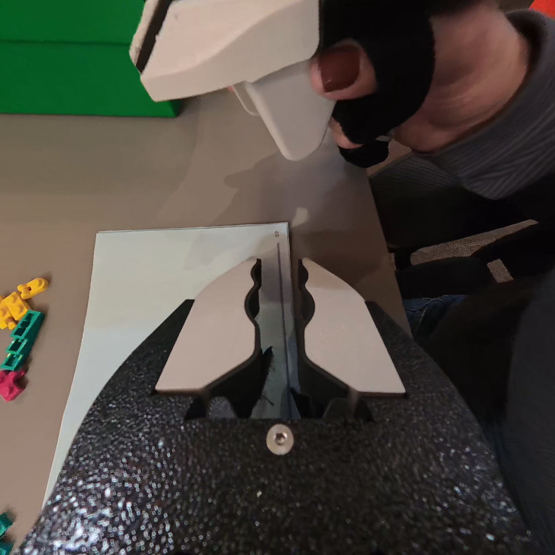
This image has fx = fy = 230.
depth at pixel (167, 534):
1.5 inches
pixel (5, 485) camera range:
4.8 inches
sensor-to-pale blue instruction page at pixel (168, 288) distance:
5.8 inches
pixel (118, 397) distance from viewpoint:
2.4 inches
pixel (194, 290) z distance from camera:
5.8 inches
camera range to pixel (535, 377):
4.5 inches
